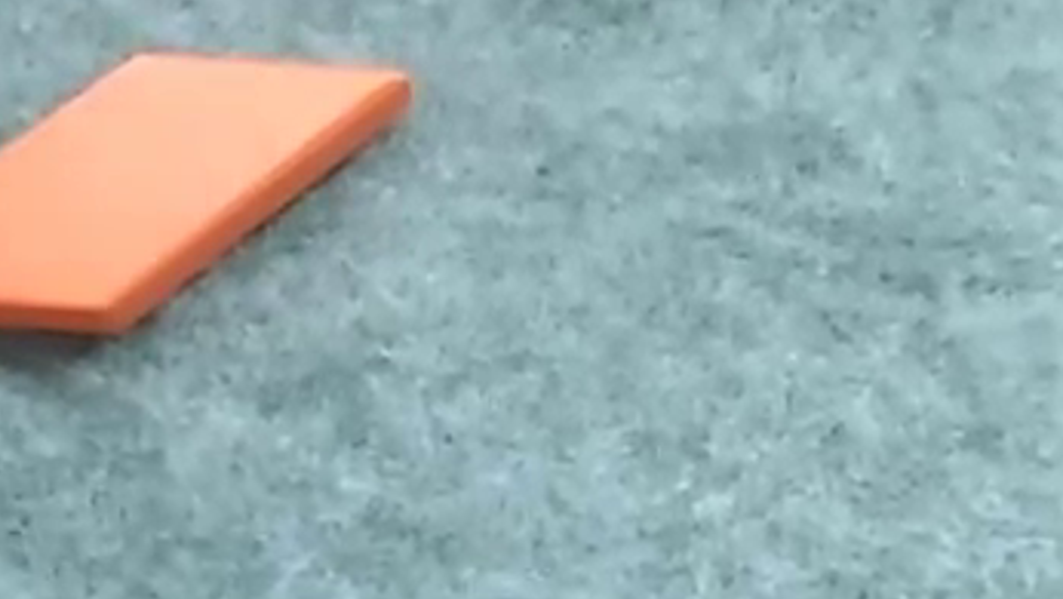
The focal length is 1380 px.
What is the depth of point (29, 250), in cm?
16.5
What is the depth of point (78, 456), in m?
0.167
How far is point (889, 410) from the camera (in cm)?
17.4
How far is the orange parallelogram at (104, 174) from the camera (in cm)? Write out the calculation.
Physical size: about 2.7 cm
Edge pixels: (59, 109), (183, 288)
Size in the image = sqrt((183 - 59)^2 + (288 - 109)^2) = 218 px
Distance = focal length * physical size / size in the image = 1380 * 2.7 / 218 = 17.1 cm
